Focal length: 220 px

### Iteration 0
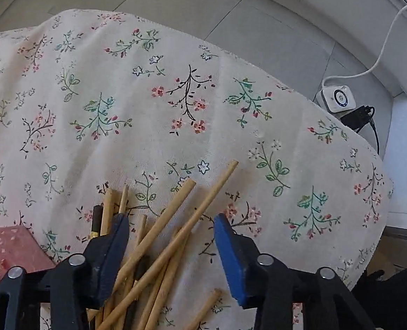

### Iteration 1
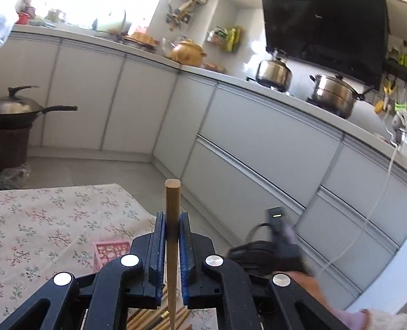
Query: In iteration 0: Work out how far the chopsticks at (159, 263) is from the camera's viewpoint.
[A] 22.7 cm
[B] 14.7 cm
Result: B

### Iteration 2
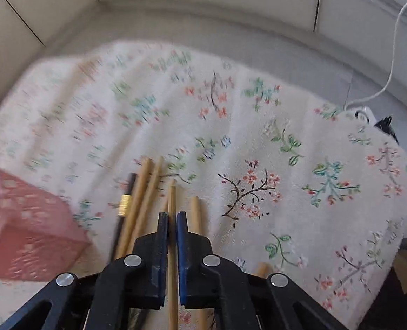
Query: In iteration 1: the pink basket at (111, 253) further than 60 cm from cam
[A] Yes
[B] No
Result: B
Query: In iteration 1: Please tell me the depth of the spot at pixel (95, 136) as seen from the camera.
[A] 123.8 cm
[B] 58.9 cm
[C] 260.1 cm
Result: A

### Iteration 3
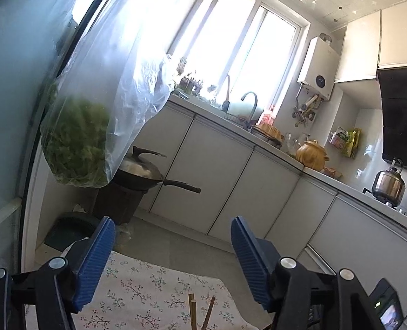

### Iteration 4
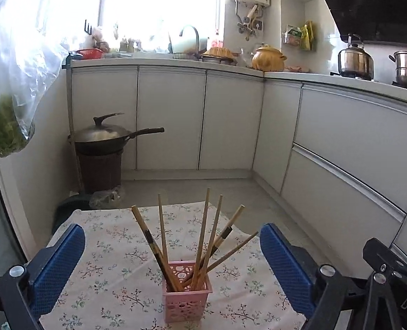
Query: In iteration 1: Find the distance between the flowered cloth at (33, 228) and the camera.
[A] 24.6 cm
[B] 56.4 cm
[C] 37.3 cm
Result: C
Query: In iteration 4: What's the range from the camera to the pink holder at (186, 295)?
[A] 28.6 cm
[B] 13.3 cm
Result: A
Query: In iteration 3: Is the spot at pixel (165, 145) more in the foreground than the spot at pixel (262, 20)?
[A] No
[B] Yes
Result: B
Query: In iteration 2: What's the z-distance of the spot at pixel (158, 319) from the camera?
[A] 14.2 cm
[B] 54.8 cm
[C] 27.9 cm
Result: A
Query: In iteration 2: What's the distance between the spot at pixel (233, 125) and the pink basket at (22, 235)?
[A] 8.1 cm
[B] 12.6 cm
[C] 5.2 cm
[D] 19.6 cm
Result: D
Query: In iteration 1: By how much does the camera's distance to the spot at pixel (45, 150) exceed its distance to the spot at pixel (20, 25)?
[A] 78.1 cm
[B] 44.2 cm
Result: B
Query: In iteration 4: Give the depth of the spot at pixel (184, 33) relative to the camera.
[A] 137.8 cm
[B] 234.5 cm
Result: A
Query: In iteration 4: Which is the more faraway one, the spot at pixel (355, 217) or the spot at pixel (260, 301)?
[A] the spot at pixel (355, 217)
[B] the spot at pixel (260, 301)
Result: A
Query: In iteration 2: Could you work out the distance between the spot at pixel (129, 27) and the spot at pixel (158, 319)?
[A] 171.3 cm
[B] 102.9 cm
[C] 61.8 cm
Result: B
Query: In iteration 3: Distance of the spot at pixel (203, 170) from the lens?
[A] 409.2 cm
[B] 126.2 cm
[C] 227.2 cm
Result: B
